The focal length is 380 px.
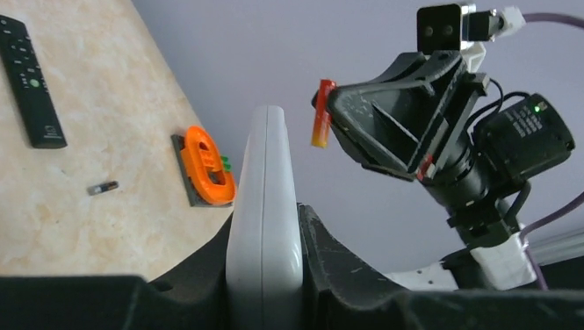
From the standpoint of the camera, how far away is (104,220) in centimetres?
42.8

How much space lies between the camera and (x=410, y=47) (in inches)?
28.48

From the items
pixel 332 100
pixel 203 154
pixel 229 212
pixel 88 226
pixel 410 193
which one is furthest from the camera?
pixel 410 193

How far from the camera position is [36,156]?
377mm

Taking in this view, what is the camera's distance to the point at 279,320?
0.09 metres

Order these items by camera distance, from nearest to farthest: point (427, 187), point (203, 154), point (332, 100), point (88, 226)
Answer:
1. point (332, 100)
2. point (427, 187)
3. point (88, 226)
4. point (203, 154)

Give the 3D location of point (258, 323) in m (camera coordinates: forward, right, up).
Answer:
(0.086, -0.008, -0.036)

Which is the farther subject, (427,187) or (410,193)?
(410,193)

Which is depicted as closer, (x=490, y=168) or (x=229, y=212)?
(x=490, y=168)

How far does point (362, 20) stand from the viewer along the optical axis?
0.72 meters

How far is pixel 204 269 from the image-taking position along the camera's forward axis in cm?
8.8

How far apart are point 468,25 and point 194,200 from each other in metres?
0.46

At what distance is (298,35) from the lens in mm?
739

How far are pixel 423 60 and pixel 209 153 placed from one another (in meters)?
0.45

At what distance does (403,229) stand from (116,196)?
617 mm

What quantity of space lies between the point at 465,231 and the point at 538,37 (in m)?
0.51

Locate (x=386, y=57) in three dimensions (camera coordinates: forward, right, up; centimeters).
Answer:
(73.4, 18.0, 20.6)

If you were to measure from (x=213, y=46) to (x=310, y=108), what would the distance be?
0.23 metres

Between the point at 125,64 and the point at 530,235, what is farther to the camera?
the point at 530,235

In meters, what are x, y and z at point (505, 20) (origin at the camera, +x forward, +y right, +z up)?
(0.307, 0.169, 0.115)

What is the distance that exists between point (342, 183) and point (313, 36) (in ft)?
1.03

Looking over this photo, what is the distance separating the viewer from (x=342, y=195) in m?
0.84

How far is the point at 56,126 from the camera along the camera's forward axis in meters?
0.40
